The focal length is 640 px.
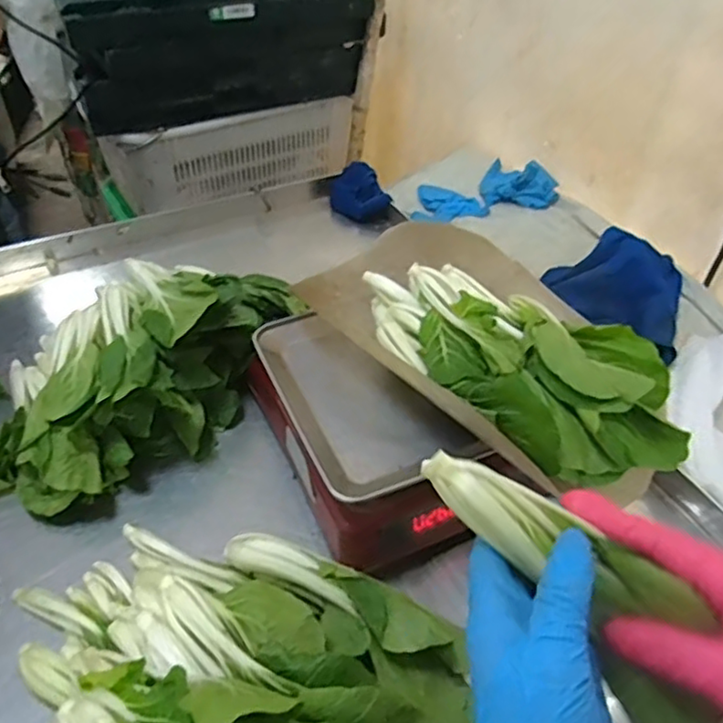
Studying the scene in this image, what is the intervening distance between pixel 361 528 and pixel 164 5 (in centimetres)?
110.2

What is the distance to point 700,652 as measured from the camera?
294 millimetres

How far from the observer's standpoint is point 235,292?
713 mm

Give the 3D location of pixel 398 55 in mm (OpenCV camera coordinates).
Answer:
(82, -685, 1413)

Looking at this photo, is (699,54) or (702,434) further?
(699,54)

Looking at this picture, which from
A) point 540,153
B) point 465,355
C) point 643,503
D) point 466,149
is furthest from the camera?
point 466,149

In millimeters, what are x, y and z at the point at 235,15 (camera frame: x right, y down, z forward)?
(-235, -647, 1172)

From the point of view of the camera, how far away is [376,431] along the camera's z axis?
1.961 feet

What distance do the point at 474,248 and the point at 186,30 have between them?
83.7cm

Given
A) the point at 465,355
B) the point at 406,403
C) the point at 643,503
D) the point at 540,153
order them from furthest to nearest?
1. the point at 540,153
2. the point at 643,503
3. the point at 406,403
4. the point at 465,355

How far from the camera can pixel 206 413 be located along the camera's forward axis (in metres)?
0.714

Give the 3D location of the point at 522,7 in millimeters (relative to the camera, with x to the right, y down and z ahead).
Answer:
(267, -587, 1052)

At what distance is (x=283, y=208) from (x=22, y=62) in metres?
0.943

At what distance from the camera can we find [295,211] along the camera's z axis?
3.512 ft

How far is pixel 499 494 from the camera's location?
0.316 metres

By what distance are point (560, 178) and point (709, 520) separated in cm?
63.0

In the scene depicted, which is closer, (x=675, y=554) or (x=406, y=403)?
(x=675, y=554)

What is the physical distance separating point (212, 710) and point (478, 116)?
3.717ft

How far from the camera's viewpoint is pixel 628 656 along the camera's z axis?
0.310 metres

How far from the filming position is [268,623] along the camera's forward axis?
1.623 feet

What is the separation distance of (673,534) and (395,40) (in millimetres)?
1345

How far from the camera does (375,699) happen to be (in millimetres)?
421

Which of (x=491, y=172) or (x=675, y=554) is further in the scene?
(x=491, y=172)
